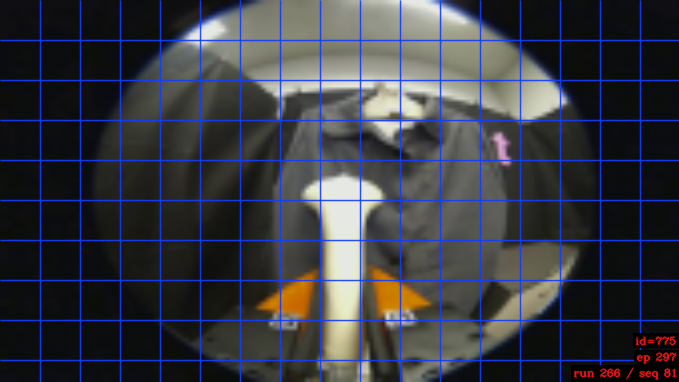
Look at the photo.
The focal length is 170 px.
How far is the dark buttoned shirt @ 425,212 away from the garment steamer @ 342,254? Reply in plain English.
The garment steamer @ 342,254 lies at a distance from the dark buttoned shirt @ 425,212 of about 18.0 cm.
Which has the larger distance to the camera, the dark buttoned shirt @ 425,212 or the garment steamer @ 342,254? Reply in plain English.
Between the dark buttoned shirt @ 425,212 and the garment steamer @ 342,254, the object deeper in the scene is the dark buttoned shirt.
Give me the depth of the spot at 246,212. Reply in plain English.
The distance from the camera to the spot at 246,212 is 76.4 cm.
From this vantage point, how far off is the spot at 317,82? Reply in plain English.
The estimated depth of the spot at 317,82 from the camera is 150.4 cm.
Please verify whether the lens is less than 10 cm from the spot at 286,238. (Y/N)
N.
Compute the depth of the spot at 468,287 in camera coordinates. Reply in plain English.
The distance from the camera to the spot at 468,287 is 21.1 cm.
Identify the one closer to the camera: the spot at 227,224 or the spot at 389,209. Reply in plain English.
Looking at the spot at 227,224 and the spot at 389,209, the camera sits closer to the spot at 389,209.
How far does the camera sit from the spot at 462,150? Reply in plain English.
Judging by eye, the spot at 462,150 is 26.5 cm from the camera.
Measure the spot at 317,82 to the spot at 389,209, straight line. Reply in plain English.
A string stretched from the spot at 317,82 to the spot at 389,209 would measure 197.9 cm.
